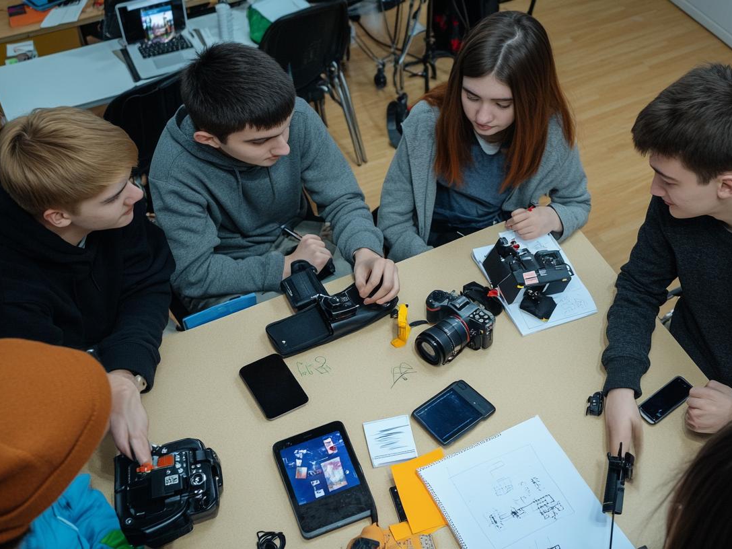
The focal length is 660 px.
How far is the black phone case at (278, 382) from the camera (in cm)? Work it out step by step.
Edges: (257, 359), (289, 412)
Actual span across the line of sight ≈ 13.2 cm
Span in the image = √((289 - 257)² + (412 - 359)²) = 62 px
Depth = focal length × actual span / span in the image = 660 × 13.2 / 62 = 140.5 cm
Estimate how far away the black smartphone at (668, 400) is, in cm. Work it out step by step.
Edges: (642, 419), (690, 383)
Actual span across the line of sight ≈ 12.6 cm
Span in the image = √((690 - 642)² + (419 - 383)²) = 60 px
Depth = focal length × actual span / span in the image = 660 × 12.6 / 60 = 138.6 cm
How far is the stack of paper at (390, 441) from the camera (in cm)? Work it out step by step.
Edges: (367, 446), (413, 436)
Actual span across the line of sight ≈ 9.7 cm
Span in the image = √((413 - 367)² + (446 - 436)²) = 47 px
Depth = focal length × actual span / span in the image = 660 × 9.7 / 47 = 136.2 cm
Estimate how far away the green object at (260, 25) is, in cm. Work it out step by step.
Edges: (265, 16), (251, 41)
Actual span across the line of sight ≈ 12.1 cm
Span in the image = √((265 - 251)² + (41 - 16)²) = 29 px
Depth = focal length × actual span / span in the image = 660 × 12.1 / 29 = 275.4 cm
